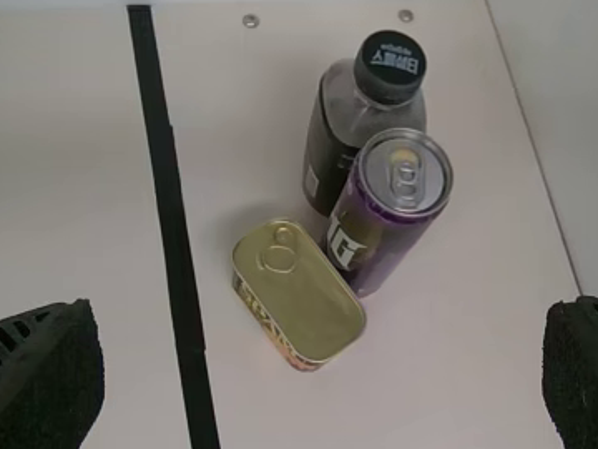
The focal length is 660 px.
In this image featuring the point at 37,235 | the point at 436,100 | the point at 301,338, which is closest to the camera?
the point at 301,338

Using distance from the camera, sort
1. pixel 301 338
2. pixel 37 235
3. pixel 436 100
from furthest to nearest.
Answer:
1. pixel 436 100
2. pixel 37 235
3. pixel 301 338

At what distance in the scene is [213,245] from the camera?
1.608 ft

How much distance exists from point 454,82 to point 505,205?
123 mm

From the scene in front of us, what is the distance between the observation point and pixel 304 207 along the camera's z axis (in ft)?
1.68

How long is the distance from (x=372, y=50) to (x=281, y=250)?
5.74 inches

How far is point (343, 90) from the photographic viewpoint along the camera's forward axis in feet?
1.31

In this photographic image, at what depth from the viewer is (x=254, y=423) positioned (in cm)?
44.2

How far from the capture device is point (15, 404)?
3.47 inches

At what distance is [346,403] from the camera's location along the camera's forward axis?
1.493ft

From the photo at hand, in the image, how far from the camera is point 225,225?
497mm

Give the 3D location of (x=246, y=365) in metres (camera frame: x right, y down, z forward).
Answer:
(-0.036, 0.099, 0.458)

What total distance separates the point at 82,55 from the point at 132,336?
0.23 m

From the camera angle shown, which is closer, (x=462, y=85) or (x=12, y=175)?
(x=12, y=175)

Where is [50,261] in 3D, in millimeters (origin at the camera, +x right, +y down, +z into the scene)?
(-170, 27, 470)

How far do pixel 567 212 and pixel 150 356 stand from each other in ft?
1.15

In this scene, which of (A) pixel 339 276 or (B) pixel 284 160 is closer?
(A) pixel 339 276

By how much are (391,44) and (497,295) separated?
0.23m

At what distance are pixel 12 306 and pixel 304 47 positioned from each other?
1.010 feet

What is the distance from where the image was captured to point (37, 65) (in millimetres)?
530

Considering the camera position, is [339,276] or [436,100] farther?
[436,100]

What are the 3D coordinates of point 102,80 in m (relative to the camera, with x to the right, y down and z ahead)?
(-0.151, -0.110, 0.532)

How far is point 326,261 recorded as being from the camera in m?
0.44
